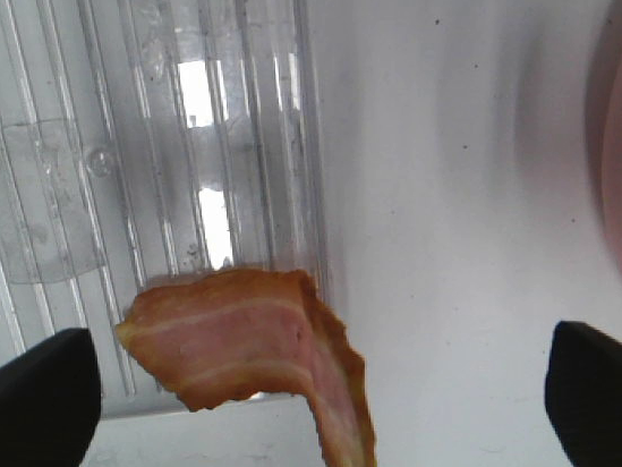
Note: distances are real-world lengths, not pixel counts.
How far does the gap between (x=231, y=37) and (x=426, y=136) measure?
0.068 metres

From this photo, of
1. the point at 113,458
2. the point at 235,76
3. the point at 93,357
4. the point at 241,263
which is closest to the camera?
the point at 93,357

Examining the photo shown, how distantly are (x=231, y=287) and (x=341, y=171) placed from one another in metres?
0.053

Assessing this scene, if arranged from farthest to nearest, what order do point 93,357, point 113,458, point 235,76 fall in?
1. point 113,458
2. point 235,76
3. point 93,357

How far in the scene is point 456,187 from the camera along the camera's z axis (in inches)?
7.30

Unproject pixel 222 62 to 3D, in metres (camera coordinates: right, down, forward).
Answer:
(-0.027, -0.051, 0.168)

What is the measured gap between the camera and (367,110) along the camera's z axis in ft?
0.576

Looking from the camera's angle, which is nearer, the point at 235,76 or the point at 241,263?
the point at 235,76

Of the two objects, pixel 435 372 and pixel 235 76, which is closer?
pixel 235 76

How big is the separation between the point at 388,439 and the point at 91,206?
0.137 metres

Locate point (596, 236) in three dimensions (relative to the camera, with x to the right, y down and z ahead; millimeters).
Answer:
(99, 1, 194)

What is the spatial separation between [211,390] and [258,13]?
0.415 feet

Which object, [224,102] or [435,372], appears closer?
[224,102]

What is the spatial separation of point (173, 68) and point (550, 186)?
12.7 cm

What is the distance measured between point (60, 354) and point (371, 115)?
4.46 inches

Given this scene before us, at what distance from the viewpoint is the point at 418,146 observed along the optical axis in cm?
18.0

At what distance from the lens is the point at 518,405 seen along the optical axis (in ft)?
0.706

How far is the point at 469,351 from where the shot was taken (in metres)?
0.206

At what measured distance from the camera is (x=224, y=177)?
0.590 feet

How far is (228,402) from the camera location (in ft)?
0.676

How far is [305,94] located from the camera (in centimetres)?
17.2

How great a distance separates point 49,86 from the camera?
16.8cm

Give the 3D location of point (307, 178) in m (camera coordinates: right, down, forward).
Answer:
(-0.001, -0.018, 0.181)
